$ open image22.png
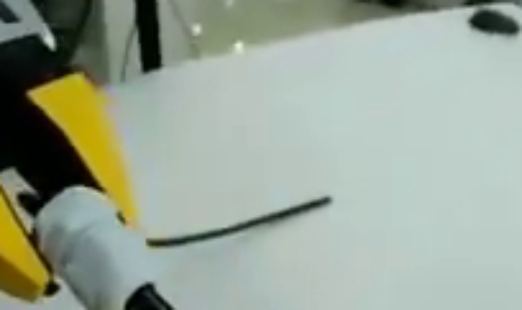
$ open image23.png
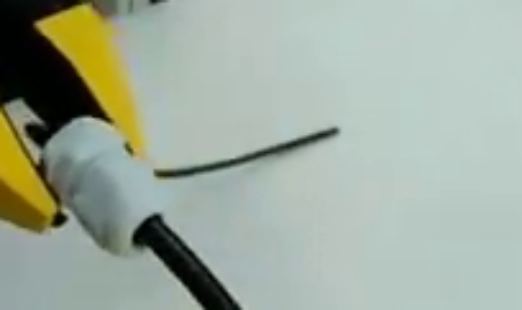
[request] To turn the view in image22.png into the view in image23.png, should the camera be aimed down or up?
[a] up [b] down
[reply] [b] down
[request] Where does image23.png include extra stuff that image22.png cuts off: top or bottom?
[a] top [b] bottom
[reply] [b] bottom
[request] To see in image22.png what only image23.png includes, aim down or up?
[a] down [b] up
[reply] [a] down
